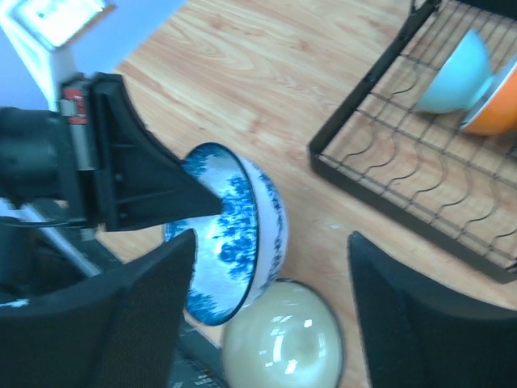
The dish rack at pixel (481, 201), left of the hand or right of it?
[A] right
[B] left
[A] right
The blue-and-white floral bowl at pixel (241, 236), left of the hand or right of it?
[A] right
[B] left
[B] left
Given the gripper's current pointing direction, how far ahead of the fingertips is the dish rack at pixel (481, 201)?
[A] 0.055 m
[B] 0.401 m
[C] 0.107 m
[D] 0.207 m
[D] 0.207 m
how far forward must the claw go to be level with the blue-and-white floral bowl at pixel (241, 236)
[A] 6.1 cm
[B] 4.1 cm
[A] 6.1 cm
